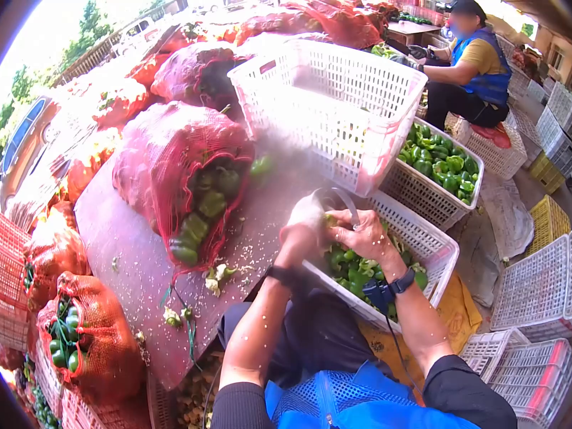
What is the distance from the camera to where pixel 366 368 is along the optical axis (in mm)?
329

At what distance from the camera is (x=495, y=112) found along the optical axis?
68.7 cm

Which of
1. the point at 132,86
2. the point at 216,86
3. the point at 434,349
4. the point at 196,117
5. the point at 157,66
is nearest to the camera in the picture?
the point at 434,349

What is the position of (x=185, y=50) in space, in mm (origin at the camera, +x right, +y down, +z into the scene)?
(-503, -796, 764)

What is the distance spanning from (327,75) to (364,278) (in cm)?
73.7

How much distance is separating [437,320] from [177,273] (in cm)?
60.7

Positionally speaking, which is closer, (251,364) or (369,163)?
(251,364)

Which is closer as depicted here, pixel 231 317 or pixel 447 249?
pixel 231 317

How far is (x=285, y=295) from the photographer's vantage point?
35.8cm

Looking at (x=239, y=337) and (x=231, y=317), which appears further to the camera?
(x=231, y=317)

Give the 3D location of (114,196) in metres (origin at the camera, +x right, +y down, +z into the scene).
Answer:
(-0.826, -0.089, 0.816)

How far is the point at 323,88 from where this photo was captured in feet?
2.48

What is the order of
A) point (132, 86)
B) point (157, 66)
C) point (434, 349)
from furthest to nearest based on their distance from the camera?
point (157, 66), point (132, 86), point (434, 349)

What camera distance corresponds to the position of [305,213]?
0.39m

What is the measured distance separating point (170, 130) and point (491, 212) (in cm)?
149.0

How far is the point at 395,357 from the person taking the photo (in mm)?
667

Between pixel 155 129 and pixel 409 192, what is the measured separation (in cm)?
97.9

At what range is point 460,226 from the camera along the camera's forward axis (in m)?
0.83

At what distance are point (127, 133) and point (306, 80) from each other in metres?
0.78

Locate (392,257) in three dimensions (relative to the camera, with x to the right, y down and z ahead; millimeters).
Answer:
(188, 75, 350)

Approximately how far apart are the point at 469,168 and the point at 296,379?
100.4 cm

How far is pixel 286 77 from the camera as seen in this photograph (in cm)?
73.2

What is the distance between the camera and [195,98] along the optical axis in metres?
0.83
